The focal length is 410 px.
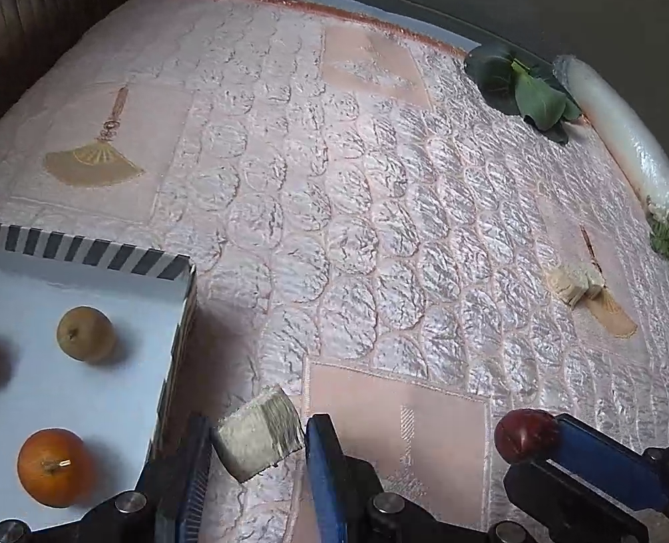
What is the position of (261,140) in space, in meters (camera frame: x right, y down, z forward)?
(-0.046, -0.088, 0.262)

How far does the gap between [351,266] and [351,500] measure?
0.15 meters

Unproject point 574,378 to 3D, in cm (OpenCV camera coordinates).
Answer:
(15.9, 6.1, 22.8)

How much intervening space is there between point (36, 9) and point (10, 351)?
1.199 feet

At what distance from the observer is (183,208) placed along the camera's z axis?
0.705 ft

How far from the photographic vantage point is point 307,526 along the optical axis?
14.5 centimetres

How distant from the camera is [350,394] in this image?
18.2 cm

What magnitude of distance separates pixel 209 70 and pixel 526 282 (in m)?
0.29

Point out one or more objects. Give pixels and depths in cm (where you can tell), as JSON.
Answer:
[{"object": "quilted bed", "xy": [395, 228], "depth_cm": 24.3}, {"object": "pale sugarcane chunk", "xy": [259, 442], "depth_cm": 10.2}, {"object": "wrapped white radish", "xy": [625, 132]}, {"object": "striped box", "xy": [9, 245], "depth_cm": 14.9}]

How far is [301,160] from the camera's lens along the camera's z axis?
258 millimetres

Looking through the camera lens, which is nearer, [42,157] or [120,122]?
[42,157]

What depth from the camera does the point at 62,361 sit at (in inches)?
5.95

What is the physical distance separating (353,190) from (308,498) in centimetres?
17.8

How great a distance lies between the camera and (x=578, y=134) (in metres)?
0.43

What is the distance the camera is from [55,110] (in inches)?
9.41

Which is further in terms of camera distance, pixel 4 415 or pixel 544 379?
pixel 544 379

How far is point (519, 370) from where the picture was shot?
217mm
